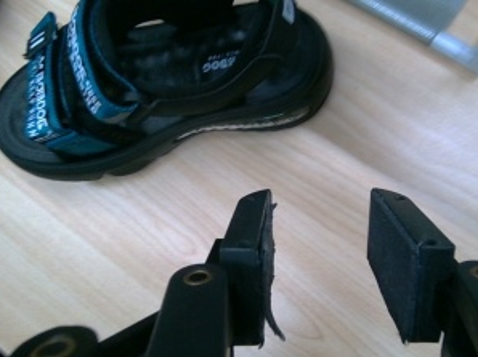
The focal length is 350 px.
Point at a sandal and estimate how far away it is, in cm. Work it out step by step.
Pixel: (159, 71)
Edge pixels: (0, 90), (329, 90)
Size in the image = 329 - 0 = 329 px
Physical size: about 18.2 cm
Distance from the camera = focal length * physical size / size in the image = 350 * 18.2 / 329 = 19.4 cm
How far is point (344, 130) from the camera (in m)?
0.21
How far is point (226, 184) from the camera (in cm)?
21.3
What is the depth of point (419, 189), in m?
0.21
